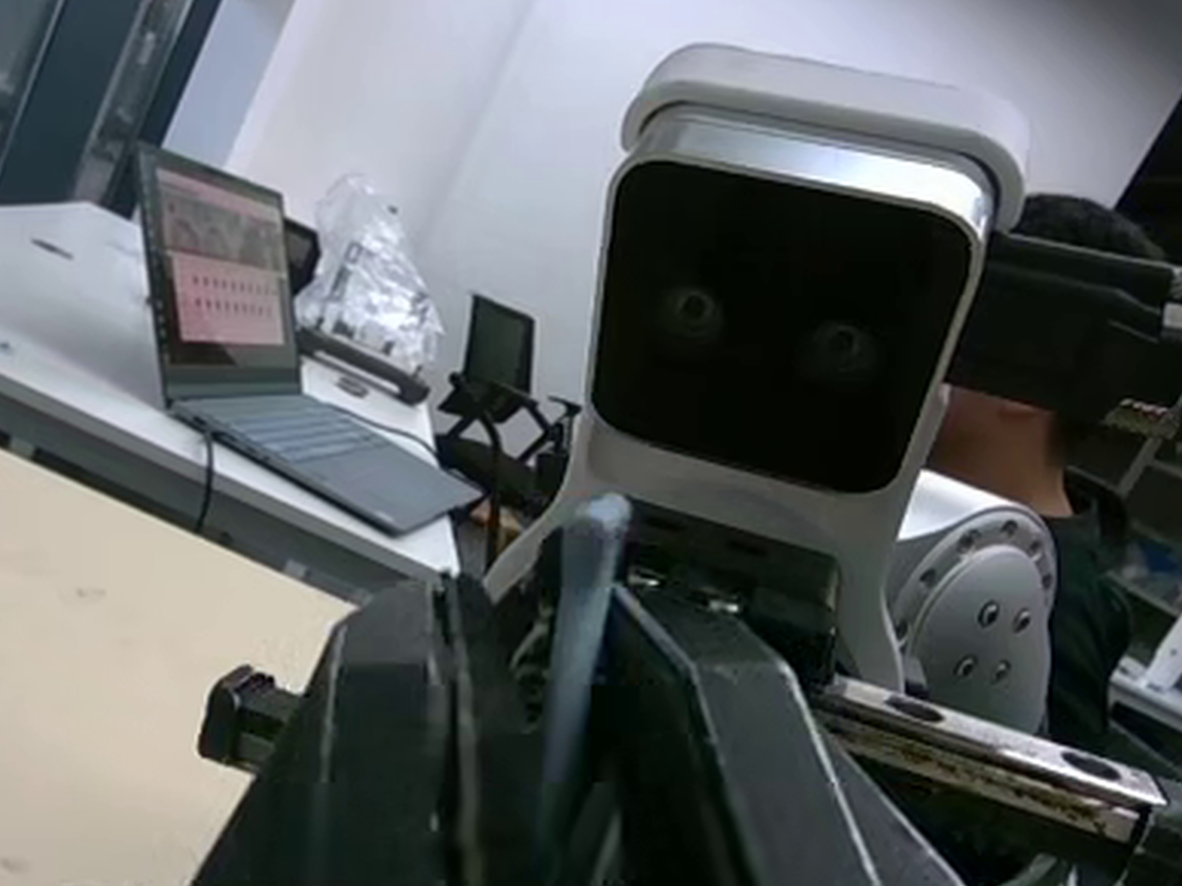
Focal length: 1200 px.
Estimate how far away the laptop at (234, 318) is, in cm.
107.9
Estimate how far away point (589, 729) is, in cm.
8.3
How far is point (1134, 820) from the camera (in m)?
0.127
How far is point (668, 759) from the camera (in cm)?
7.2
